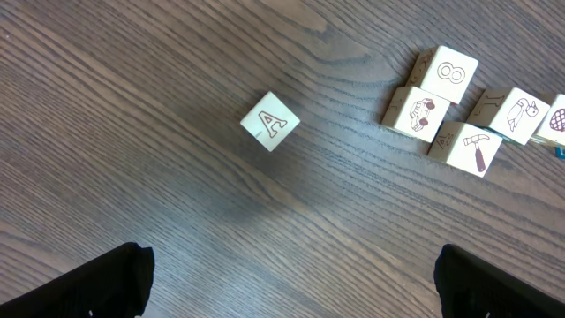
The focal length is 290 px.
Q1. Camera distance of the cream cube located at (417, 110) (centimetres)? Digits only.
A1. 19.2

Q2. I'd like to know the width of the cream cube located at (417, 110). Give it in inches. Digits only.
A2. 1.4

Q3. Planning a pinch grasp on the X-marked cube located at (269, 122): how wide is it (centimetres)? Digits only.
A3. 3.0

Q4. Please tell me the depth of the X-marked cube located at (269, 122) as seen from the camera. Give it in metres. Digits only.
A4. 0.193

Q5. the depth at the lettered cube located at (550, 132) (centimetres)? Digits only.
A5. 19.5

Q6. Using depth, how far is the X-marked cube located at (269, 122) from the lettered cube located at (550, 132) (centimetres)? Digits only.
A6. 19.3

